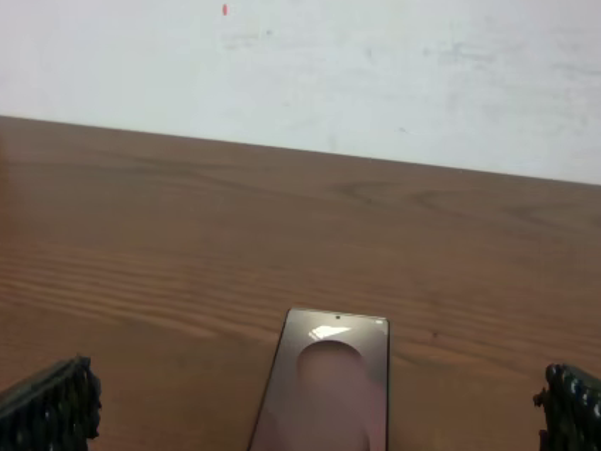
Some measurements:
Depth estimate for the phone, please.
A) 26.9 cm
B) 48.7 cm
A) 26.9 cm

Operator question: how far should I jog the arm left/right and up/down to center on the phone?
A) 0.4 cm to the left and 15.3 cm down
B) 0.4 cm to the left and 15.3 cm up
A) 0.4 cm to the left and 15.3 cm down

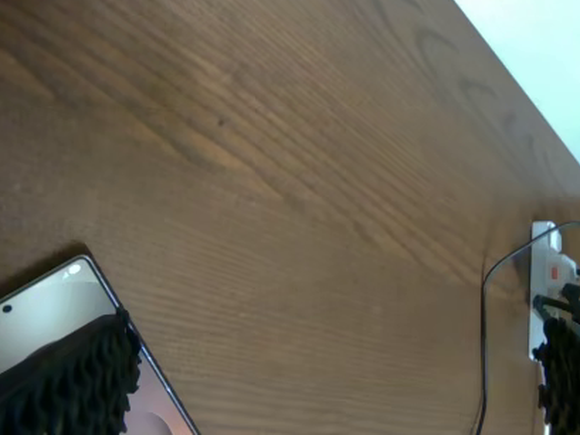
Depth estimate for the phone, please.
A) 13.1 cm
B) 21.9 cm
B) 21.9 cm

